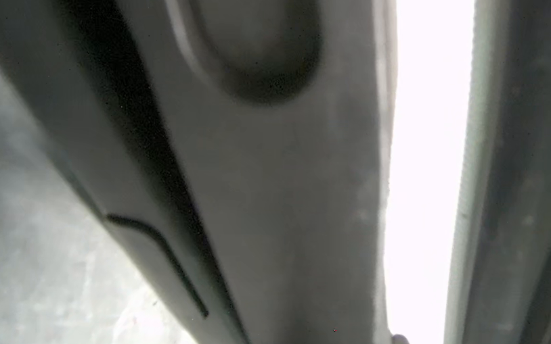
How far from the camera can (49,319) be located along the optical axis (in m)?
0.121

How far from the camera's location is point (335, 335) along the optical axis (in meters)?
0.063

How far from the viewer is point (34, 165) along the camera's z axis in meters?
0.112

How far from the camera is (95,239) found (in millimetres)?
130

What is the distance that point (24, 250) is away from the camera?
0.112m

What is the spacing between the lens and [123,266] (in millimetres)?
141

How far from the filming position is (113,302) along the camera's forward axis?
140mm
